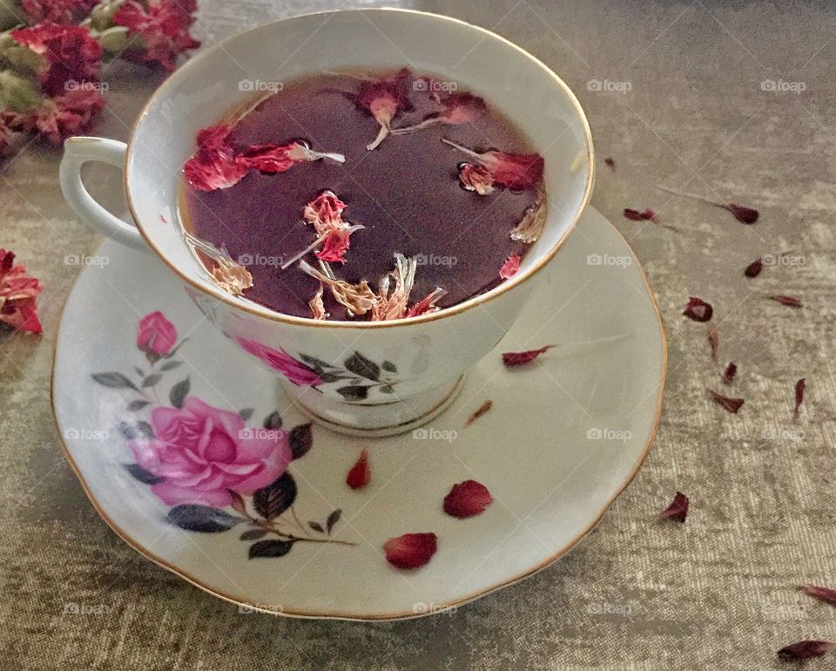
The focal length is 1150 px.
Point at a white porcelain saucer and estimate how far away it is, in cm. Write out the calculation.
Location: (505, 448)
Endpoints: (65, 452), (653, 430)
Apparent size = sqrt((653 - 65)^2 + (452 - 430)^2) = 588 px
Physical size: about 13.3 cm
Depth = focal length * physical size / apparent size = 1150 * 13.3 / 588 = 26.0 cm
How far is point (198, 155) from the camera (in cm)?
26.3
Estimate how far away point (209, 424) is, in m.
0.27
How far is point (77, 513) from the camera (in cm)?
26.0
